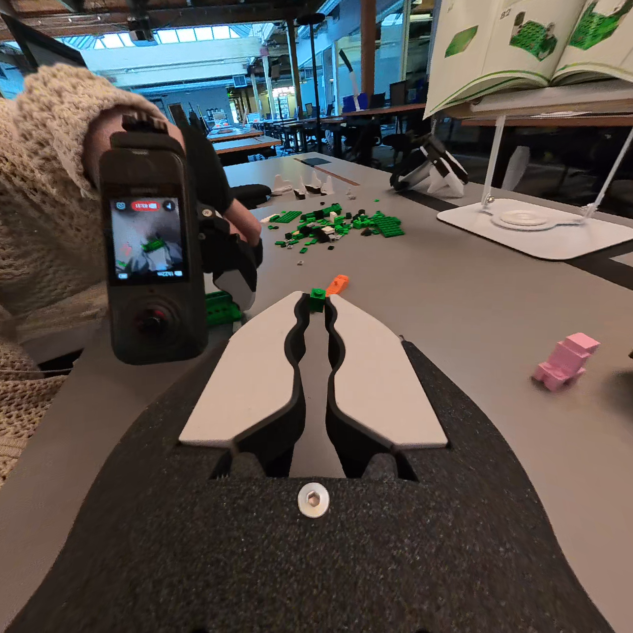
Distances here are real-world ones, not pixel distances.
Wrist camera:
The distance separating point (16, 260) and point (450, 268) is roughly 47 cm.
From the camera's viewpoint, the closer of point (80, 443) and point (328, 184) is point (80, 443).
In this image, the depth of point (580, 172) is roughly 259 cm.
